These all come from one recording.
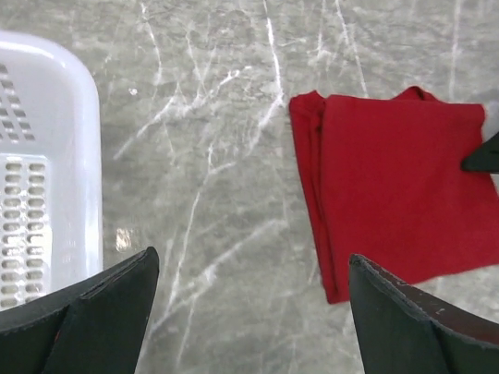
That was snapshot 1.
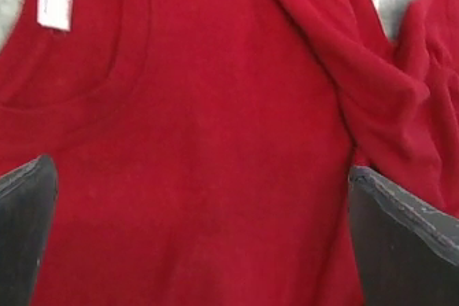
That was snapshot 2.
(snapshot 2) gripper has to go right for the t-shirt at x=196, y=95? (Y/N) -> N
